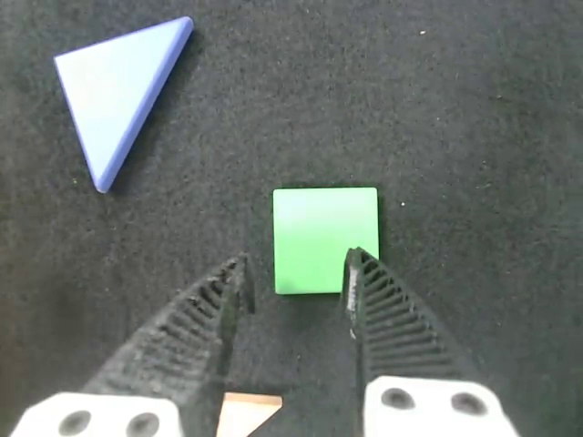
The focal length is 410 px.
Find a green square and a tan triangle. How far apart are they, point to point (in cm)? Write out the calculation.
Green square: pixel (325, 238), depth ~ 14.0 cm
Tan triangle: pixel (247, 412), depth ~ 14.0 cm
Offset in the image plane ~ 6.4 cm
Depth offset = 14.0 - 14.0 = 0.0 cm
Straight-line distance = sqrt(offset in the image plane**2 + depth offset**2) = sqrt(6.4**2 + 0.0**2) = 6.4 cm
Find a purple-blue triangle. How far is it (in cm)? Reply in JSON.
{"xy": [123, 86], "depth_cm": 14.1}
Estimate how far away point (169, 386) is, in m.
0.082
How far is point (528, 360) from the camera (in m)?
0.145
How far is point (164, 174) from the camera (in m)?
0.148
